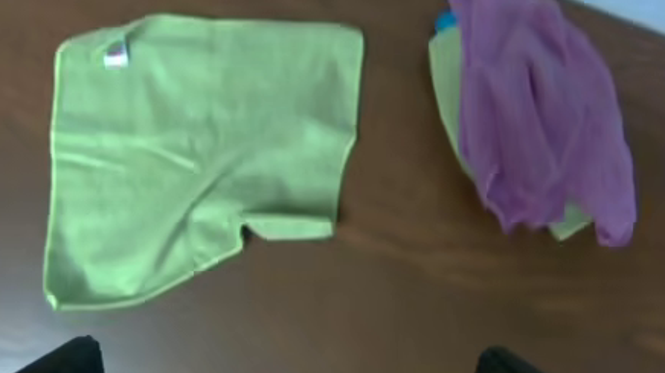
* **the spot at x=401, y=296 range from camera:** 48.1 centimeters
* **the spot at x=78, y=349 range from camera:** 8.2 centimeters
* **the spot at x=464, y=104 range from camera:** 46.7 centimeters
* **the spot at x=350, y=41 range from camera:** 52.3 centimeters
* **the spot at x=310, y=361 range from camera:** 45.1 centimeters
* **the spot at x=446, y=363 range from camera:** 47.6 centimeters
